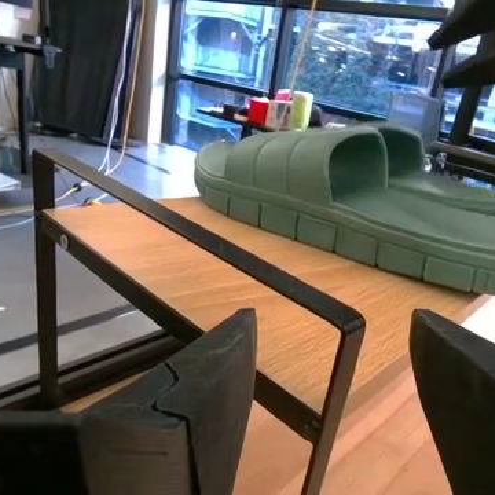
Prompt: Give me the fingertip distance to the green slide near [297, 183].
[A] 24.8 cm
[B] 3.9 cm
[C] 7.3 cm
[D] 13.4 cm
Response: [D] 13.4 cm

